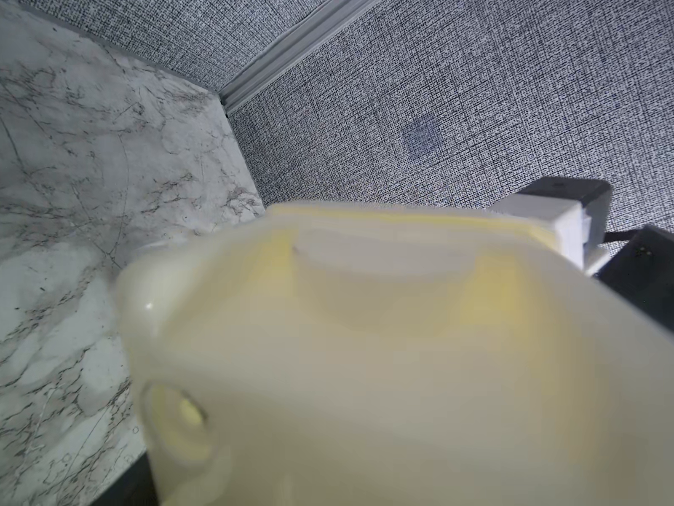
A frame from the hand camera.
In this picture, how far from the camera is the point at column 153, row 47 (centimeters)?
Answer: Around 42.6 centimeters.
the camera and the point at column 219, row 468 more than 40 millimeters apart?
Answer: yep
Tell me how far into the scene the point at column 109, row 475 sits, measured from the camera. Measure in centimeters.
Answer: Looks like 22.7 centimeters.
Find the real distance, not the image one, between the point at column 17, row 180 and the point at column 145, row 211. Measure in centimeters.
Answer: It comes to 11.4 centimeters.
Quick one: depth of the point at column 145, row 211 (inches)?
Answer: Approximately 13.3 inches.
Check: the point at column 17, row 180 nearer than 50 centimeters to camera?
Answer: yep
